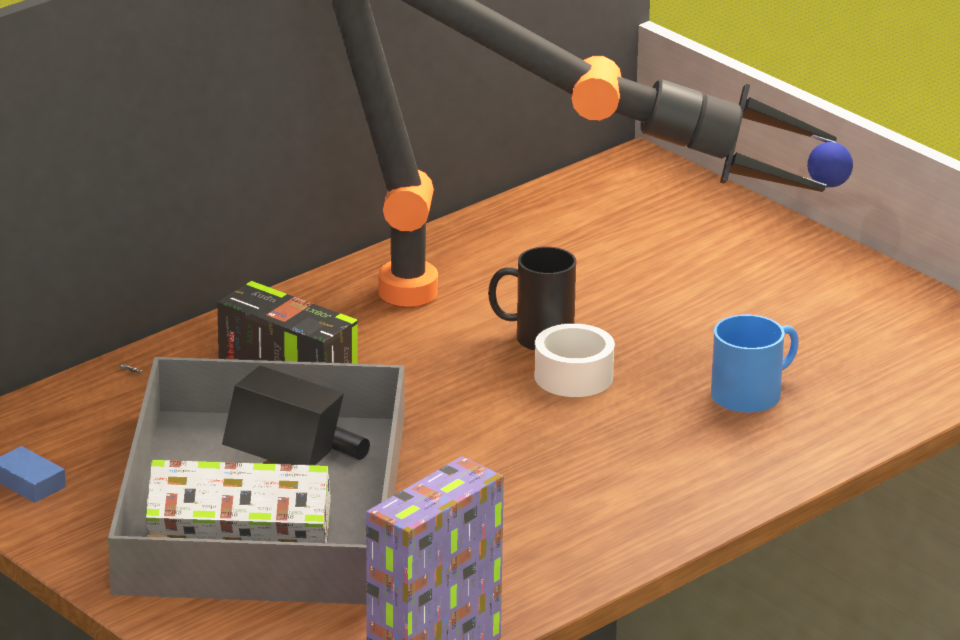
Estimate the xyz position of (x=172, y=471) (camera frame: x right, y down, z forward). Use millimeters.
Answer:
(-346, 170, 3995)

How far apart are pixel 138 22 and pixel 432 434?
0.606 m

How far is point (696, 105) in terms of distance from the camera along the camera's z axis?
4348 mm

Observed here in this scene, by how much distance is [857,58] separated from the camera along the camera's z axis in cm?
737.2

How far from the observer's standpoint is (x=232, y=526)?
13.037 ft

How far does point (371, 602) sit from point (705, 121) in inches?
35.01

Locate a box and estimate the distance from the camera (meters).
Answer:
(30, 474), 4.111 meters

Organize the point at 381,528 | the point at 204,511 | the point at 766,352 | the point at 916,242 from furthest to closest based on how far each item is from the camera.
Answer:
1. the point at 916,242
2. the point at 766,352
3. the point at 204,511
4. the point at 381,528

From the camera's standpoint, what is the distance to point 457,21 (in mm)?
4320

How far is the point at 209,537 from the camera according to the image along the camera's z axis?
3999mm

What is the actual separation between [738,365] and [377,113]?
552 millimetres

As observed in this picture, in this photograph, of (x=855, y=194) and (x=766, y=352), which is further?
(x=855, y=194)

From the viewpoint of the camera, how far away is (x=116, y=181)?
170.33 inches

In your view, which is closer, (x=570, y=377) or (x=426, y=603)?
(x=426, y=603)

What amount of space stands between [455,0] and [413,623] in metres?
0.914

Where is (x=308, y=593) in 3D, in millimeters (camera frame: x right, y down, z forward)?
(-190, 303, 3929)

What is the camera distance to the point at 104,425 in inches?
167.67

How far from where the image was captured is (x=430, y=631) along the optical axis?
12.367 feet
